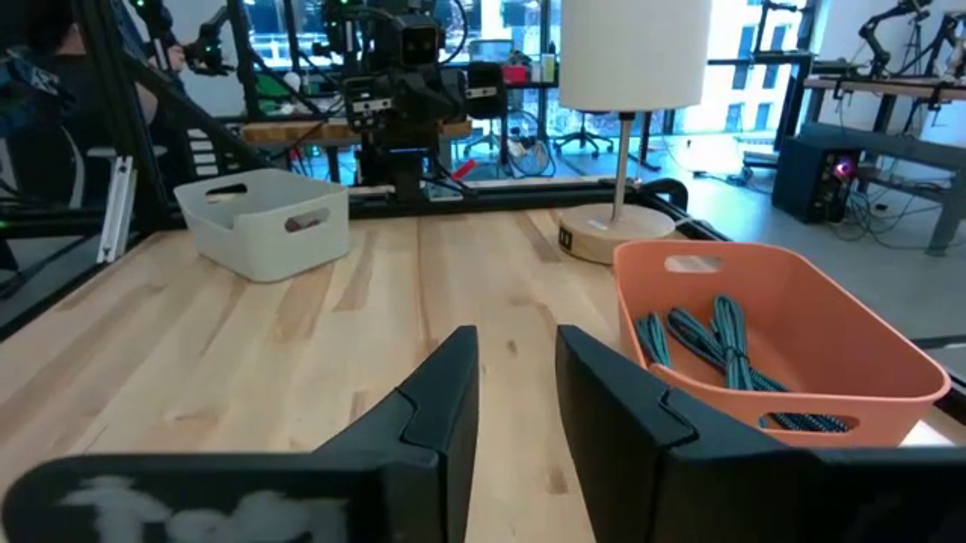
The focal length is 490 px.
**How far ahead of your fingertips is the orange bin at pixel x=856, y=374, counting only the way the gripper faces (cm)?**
16.4 cm

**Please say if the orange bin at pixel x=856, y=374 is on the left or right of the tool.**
right

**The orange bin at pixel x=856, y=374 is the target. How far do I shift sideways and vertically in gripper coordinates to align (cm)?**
right: 22.2 cm, down: 11.2 cm

